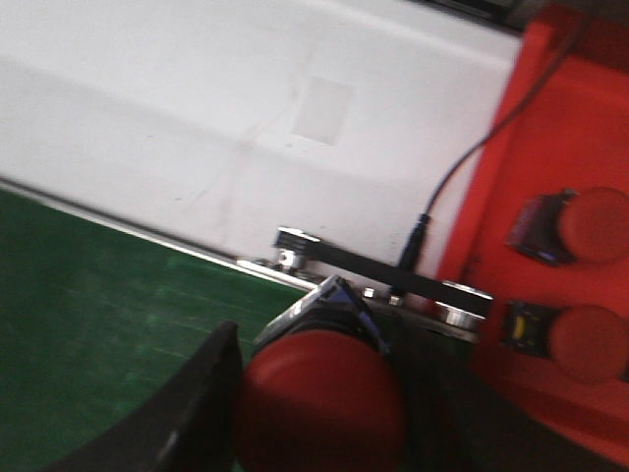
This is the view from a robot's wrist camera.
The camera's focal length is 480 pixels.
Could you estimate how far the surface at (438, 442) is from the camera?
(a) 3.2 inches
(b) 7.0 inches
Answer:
(a) 3.2 inches
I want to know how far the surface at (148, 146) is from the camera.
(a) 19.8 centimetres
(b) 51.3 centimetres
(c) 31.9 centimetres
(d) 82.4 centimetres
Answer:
(c) 31.9 centimetres
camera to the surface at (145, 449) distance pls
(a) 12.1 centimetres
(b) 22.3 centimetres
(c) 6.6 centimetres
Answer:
(c) 6.6 centimetres
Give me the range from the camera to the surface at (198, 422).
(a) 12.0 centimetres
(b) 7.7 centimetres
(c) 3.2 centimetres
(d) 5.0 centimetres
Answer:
(b) 7.7 centimetres
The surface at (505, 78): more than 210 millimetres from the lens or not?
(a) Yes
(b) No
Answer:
(a) Yes
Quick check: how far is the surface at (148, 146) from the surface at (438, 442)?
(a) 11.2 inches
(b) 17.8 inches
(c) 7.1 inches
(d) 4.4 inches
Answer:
(a) 11.2 inches
